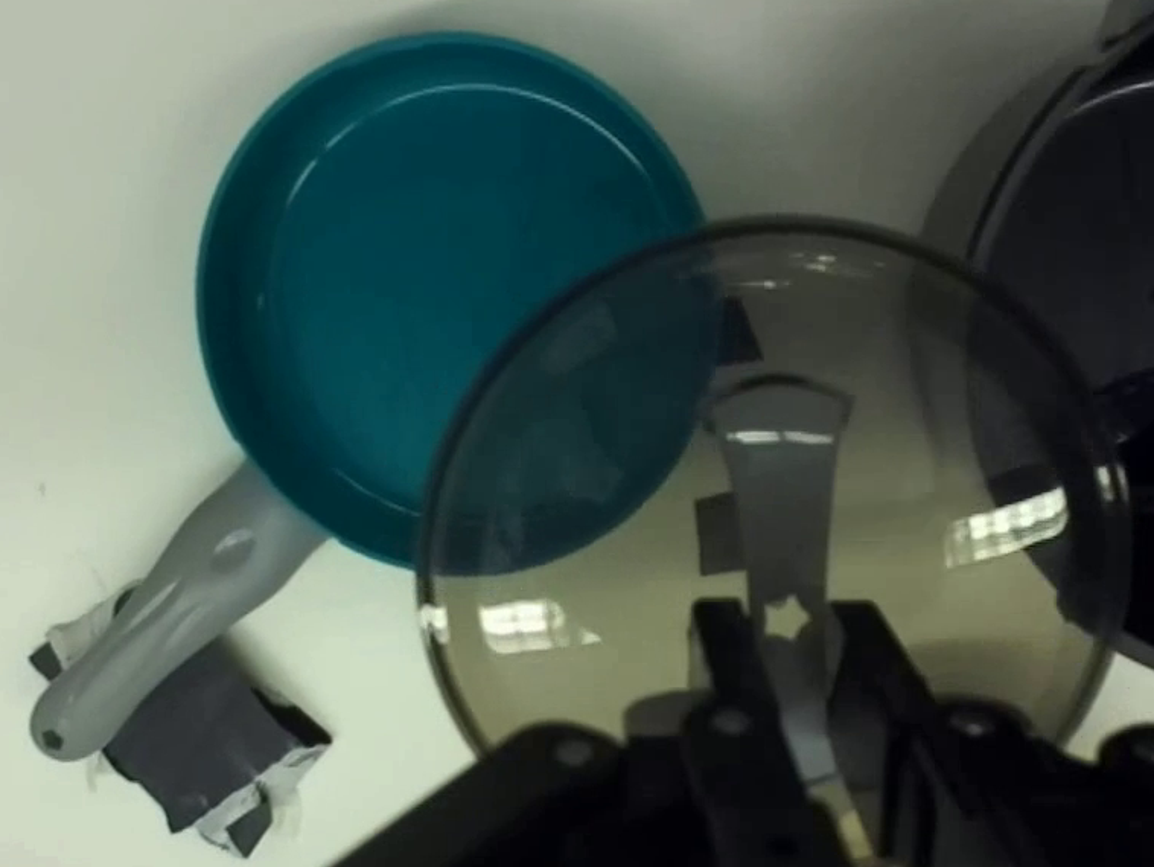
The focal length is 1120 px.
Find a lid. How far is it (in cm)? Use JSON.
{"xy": [755, 363], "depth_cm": 17.3}
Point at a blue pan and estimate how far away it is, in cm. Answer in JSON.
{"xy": [451, 175], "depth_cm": 24.9}
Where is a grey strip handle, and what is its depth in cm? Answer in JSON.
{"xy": [241, 546], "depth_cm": 26.0}
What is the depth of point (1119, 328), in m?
0.24
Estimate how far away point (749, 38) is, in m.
0.24
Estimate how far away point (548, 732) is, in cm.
12.3
